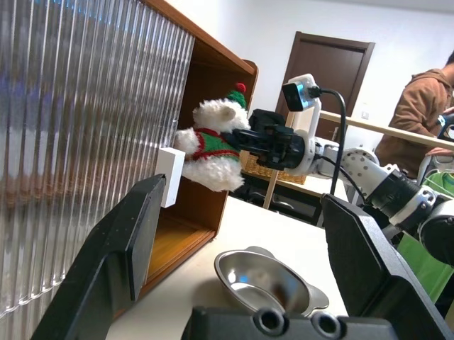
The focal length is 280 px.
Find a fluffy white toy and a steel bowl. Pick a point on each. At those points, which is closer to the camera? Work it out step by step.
Fluffy white toy: pixel (211, 163), depth ≈ 33.7 cm
Steel bowl: pixel (259, 281), depth ≈ 40.9 cm
Compare the depths: 33.7 < 40.9
Closer: fluffy white toy
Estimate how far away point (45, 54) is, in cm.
14.3
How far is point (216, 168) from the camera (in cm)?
33.8
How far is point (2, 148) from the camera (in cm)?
13.9
